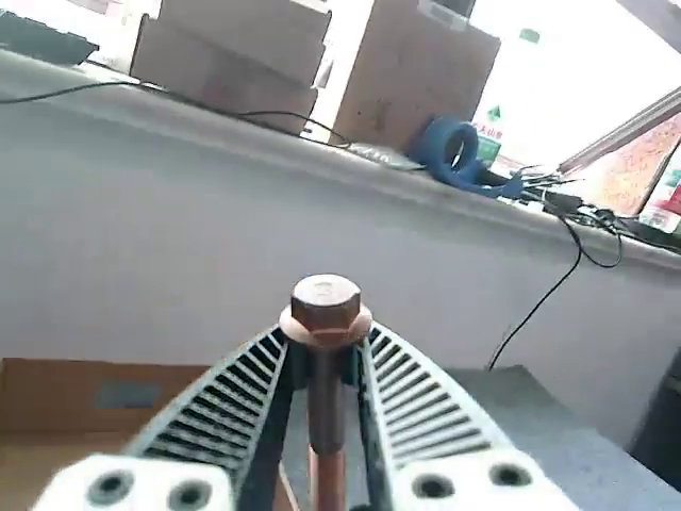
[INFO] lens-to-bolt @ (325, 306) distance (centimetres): 11.0
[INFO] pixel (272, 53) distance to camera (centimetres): 45.2
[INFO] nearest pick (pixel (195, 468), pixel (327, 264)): pixel (195, 468)
